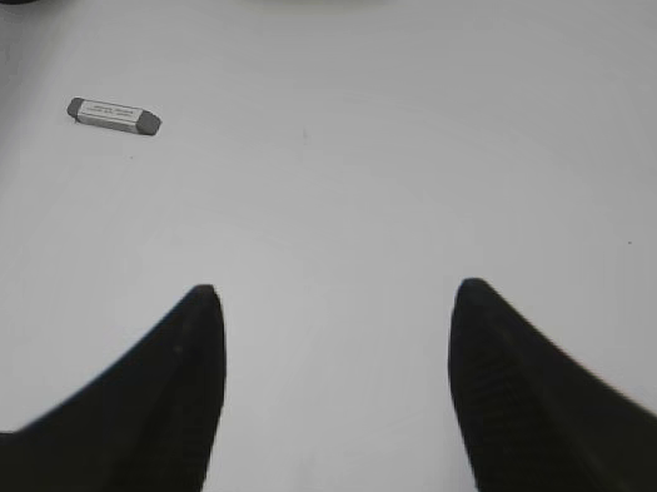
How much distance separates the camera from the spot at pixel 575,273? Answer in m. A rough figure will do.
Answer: 0.37 metres
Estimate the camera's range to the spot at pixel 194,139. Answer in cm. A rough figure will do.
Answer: 44 centimetres
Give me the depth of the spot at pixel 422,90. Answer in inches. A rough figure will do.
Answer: 18 inches
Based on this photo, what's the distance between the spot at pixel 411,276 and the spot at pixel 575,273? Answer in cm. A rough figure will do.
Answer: 10 centimetres
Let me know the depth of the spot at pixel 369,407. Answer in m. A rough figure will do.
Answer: 0.35 metres
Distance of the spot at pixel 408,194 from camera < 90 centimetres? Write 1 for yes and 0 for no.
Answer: 1
